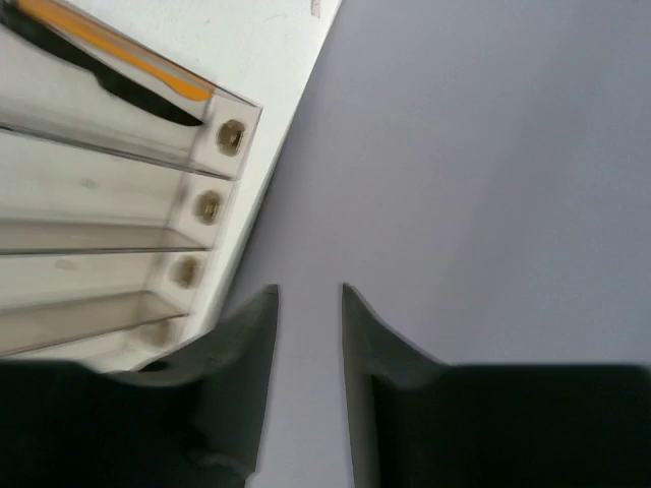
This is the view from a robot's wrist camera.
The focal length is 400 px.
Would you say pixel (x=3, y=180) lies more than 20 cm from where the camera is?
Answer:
yes
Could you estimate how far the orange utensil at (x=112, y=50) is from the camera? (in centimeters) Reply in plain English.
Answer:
Looks like 31.9 cm.
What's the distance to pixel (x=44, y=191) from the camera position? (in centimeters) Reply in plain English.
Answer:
The depth is 31.3 cm.
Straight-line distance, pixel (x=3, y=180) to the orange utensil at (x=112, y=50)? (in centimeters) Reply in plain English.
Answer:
My estimate is 13.1 cm.
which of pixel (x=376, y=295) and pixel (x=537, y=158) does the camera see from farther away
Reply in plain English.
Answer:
Pixel (x=376, y=295) sits farther back.
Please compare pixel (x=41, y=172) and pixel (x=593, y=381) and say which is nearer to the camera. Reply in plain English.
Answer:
It looks like pixel (x=593, y=381) is nearer.
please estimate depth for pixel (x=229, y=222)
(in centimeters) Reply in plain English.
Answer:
52.6 cm from the camera.
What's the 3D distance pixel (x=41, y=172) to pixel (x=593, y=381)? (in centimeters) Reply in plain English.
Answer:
They're about 37.4 cm apart.
